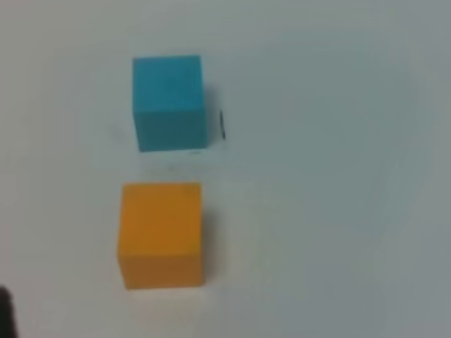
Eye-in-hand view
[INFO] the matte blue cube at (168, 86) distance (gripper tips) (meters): 0.30
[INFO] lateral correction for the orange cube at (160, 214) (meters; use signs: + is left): +0.06
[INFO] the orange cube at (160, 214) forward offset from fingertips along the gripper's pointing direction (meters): 0.22
